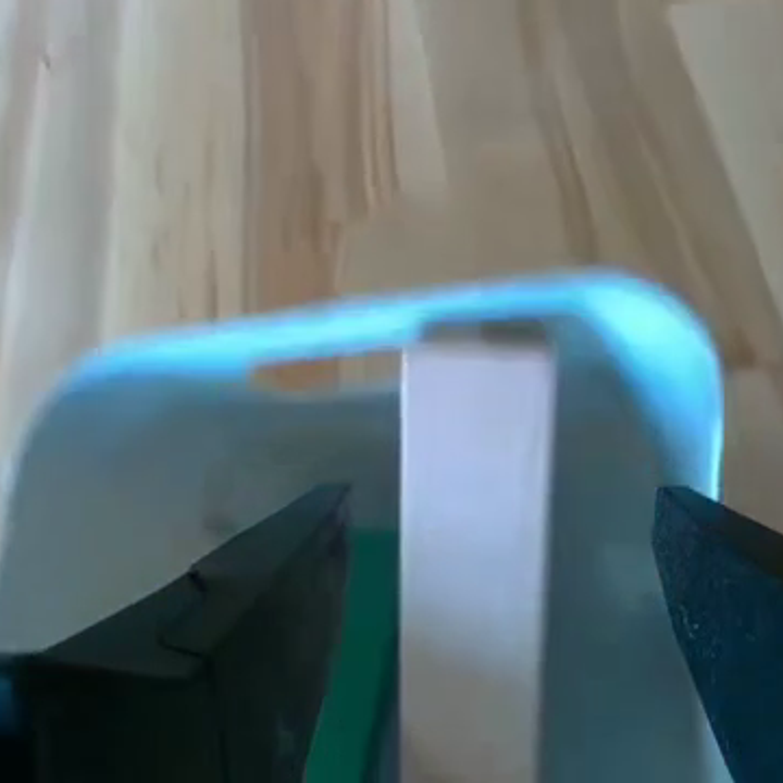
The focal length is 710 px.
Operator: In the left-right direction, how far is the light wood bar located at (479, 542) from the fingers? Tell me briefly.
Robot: For the light wood bar located at (479, 542): 6 millimeters left.
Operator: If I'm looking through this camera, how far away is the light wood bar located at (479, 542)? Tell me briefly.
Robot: Somewhere near 104 millimeters.
